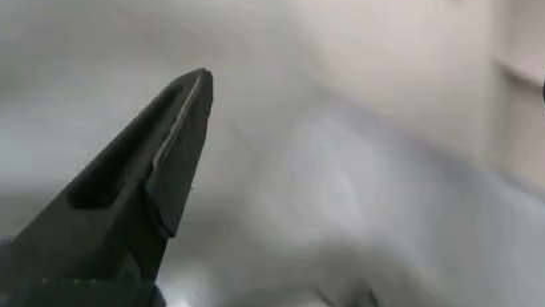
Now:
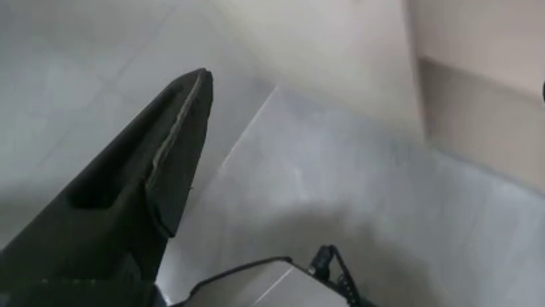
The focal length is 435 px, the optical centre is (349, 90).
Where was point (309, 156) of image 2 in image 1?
[360, 170]
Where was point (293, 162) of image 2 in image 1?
[343, 175]
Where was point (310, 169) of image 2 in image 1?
[360, 184]
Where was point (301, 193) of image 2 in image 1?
[348, 208]
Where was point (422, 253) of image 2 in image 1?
[474, 288]
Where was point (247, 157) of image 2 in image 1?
[297, 165]
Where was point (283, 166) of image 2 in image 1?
[333, 178]
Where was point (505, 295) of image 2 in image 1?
out of view
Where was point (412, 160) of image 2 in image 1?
[471, 185]
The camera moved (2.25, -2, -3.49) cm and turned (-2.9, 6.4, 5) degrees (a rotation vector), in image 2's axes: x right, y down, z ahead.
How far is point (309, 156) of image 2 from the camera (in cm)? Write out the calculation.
Same point in image 1: (360, 170)
Lens distortion: small
Corrected for the turn = (360, 170) rotated by (2.9, -6.4, -5) degrees = (317, 148)
Disparity in x = 317 − 309 = 8 px, too small to triangulate
Estimated depth ≈ 98.3 cm
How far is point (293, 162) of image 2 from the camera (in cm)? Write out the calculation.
Same point in image 1: (343, 175)
Lens distortion: small
Corrected for the turn = (343, 175) rotated by (2.9, -6.4, -5) degrees = (301, 155)
Disparity in x = 301 − 293 = 8 px, too small to triangulate
Estimated depth ≈ 99.0 cm
